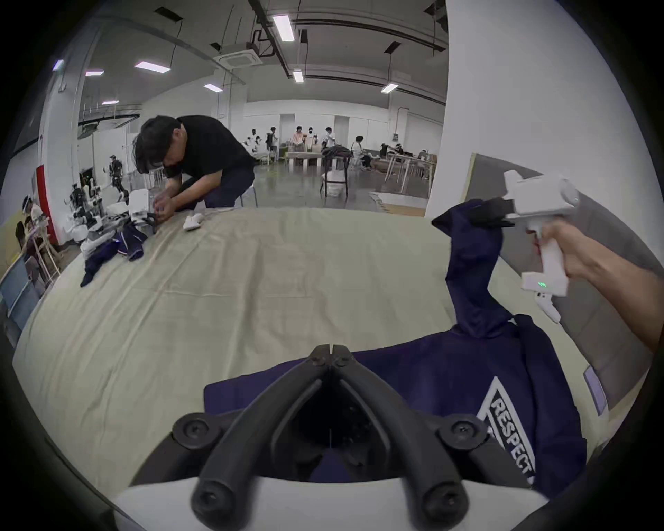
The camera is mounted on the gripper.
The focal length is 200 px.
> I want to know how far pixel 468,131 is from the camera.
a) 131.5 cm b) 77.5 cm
b
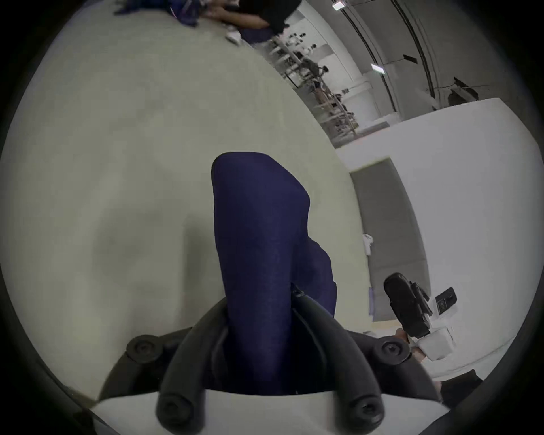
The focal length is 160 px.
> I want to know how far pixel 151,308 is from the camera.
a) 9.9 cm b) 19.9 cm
a
